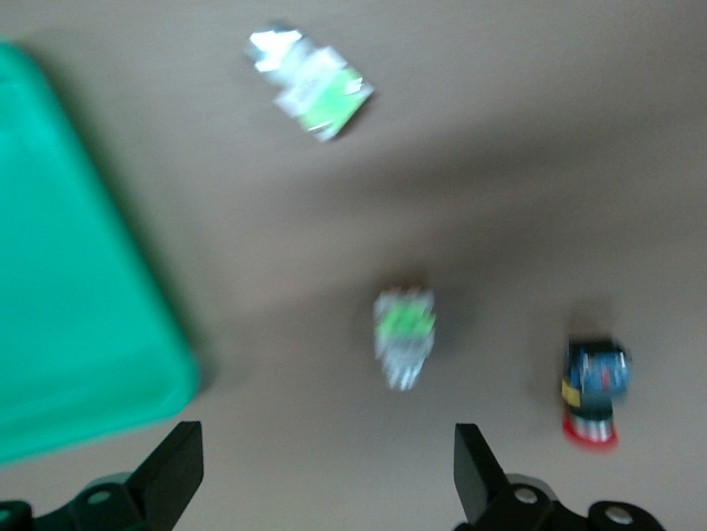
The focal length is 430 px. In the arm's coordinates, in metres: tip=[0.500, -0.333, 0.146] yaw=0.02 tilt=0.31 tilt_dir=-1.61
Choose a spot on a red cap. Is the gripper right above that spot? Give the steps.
Red cap: at (592, 445)
Spot straight below the gripper: (345, 273)
Error right in the picture ≈ 0.190 m
Error up in the picture ≈ -0.138 m
Picture right, in the arm's axes = (cos(yaw), sin(yaw)) = (cos(0.02), sin(0.02)) = (1.000, 0.020)
Picture up, in the arm's axes = (-sin(yaw), cos(yaw)) = (-0.020, 1.000)
Move = error right · picture right + error up · picture up = 0.190 · (1.000, 0.020) + (-0.138) · (-0.020, 1.000) = (0.193, -0.134) m
New position = tip + move = (0.500, -0.333) + (0.193, -0.134) = (0.693, -0.467) m
Length of the move = √(0.193² + (-0.134)²) = 0.235 m
Lined up (within 0.02 m)? 0.235 ≥ 0.02, so no
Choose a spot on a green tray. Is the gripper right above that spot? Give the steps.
Green tray: at (66, 278)
Spot straight below the gripper: (345, 273)
Error right in the picture ≈ -0.204 m
Error up in the picture ≈ -0.001 m
Picture right, in the arm's axes = (cos(yaw), sin(yaw)) = (cos(0.02), sin(0.02)) = (1.000, 0.020)
Picture up, in the arm's axes = (-sin(yaw), cos(yaw)) = (-0.020, 1.000)
Move = error right · picture right + error up · picture up = -0.204 · (1.000, 0.020) + (-0.001) · (-0.020, 1.000) = (-0.204, -0.005) m
New position = tip + move = (0.500, -0.333) + (-0.204, -0.005) = (0.296, -0.338) m
Length of the move = √((-0.204)² + (-0.005)²) = 0.204 m
Lined up (within 0.02 m)? 0.204 ≥ 0.02, so no
